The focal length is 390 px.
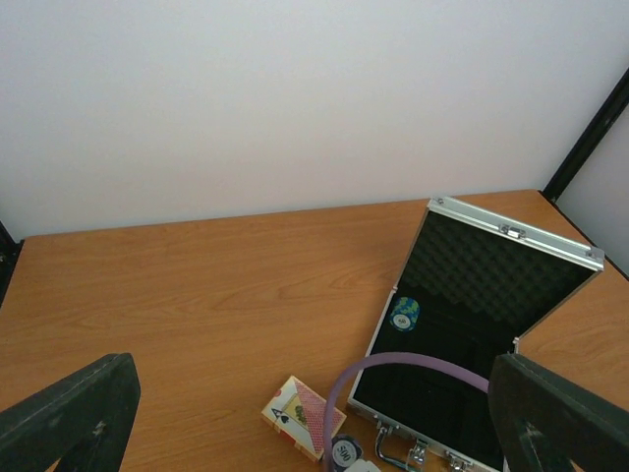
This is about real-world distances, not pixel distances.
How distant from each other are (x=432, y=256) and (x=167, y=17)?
1.564 ft

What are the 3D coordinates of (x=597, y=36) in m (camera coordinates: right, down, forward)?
(0.515, -0.361, 0.684)

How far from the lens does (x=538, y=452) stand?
0.079 meters

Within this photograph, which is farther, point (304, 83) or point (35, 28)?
point (304, 83)

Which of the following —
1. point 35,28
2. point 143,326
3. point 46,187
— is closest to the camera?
point 35,28

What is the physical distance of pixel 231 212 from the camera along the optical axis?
76.3 centimetres

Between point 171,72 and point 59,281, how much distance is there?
0.376 meters

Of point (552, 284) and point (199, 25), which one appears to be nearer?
point (552, 284)

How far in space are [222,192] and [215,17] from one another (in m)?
0.300

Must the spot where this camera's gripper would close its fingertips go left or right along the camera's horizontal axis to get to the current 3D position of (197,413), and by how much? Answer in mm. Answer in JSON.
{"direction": "left", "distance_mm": 148}

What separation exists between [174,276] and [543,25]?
0.751 m

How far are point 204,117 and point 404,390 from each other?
1.662 ft

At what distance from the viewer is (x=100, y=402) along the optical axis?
3.13 inches

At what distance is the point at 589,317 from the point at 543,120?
0.406 meters

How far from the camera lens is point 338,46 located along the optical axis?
0.580 meters

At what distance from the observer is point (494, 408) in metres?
0.093

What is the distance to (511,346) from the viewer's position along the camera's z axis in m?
0.581

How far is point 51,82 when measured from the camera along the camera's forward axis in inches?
20.25

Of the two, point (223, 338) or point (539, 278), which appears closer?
point (539, 278)

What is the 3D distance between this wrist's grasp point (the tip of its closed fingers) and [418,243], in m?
0.461

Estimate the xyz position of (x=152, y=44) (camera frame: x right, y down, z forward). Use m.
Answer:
(-0.213, -0.261, 0.514)

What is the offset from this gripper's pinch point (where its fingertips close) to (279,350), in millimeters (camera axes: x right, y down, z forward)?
(-47, 133, 476)

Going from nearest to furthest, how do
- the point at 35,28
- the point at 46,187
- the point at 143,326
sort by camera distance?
1. the point at 35,28
2. the point at 143,326
3. the point at 46,187

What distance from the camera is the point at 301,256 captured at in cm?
70.8

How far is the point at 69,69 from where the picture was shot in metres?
0.509

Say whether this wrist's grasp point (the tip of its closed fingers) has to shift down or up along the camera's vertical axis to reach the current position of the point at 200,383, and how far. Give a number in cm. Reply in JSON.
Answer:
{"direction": "down", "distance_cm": 16.4}

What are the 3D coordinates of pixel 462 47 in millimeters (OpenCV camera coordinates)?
(252, -316, 632)
